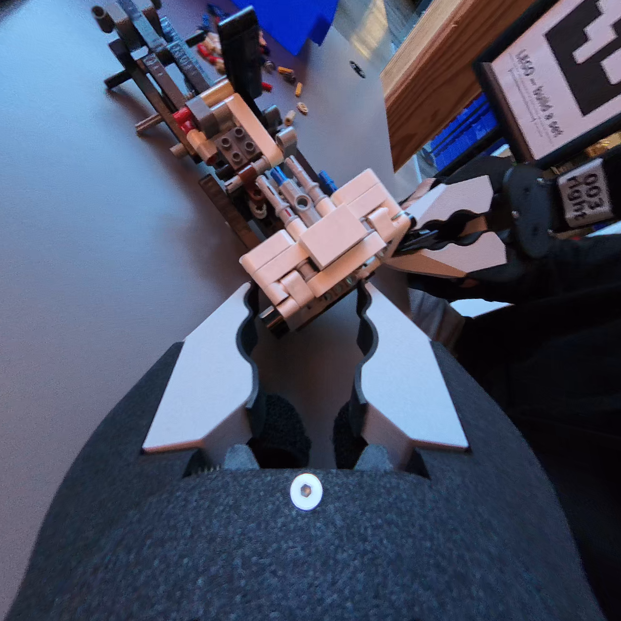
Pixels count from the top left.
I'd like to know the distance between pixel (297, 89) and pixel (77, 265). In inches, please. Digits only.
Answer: 12
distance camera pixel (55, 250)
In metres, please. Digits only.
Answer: 0.12
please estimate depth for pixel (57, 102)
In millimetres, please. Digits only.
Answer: 140
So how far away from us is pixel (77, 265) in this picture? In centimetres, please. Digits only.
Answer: 12
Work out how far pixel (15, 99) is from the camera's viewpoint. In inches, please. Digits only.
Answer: 5
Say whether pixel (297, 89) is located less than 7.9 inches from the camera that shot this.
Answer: no
